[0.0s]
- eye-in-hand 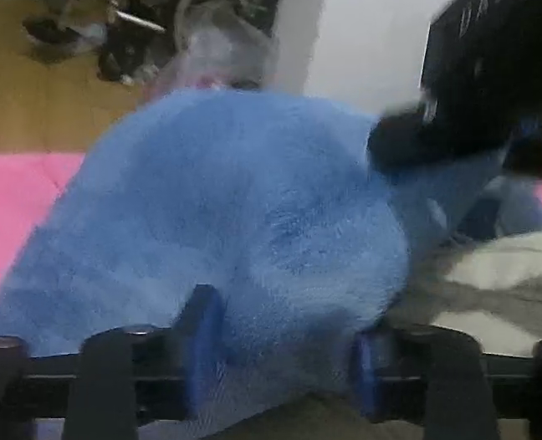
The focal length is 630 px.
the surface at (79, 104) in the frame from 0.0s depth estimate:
199cm.
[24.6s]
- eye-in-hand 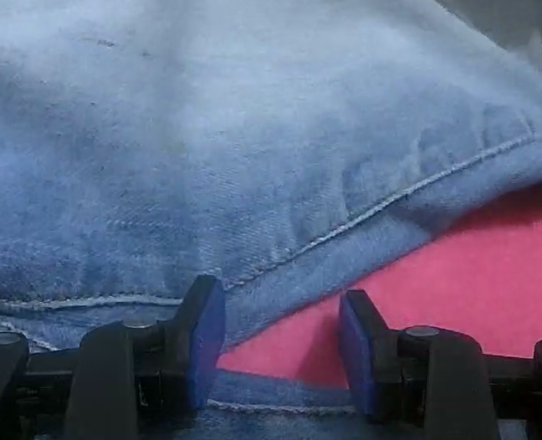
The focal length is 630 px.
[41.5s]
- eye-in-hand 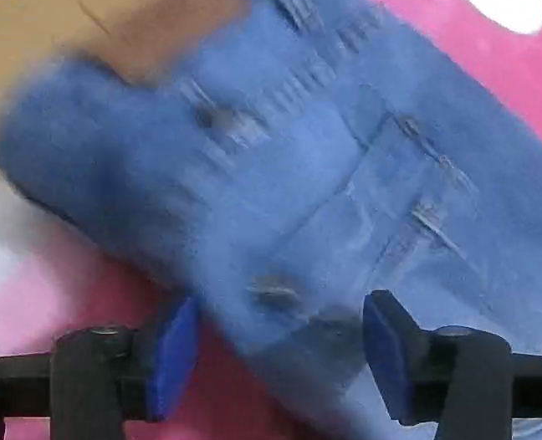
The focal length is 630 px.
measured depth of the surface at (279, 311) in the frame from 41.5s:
15cm.
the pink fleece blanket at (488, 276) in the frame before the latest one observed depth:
19cm.
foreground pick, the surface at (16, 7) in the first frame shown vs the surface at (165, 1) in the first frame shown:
The surface at (165, 1) in the first frame shown.
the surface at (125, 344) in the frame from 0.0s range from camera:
10cm.
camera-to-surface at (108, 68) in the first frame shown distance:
219cm.
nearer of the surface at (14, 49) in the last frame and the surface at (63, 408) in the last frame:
The surface at (63, 408) in the last frame.
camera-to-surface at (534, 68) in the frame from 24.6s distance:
24cm.
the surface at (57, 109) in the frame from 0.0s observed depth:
192cm.
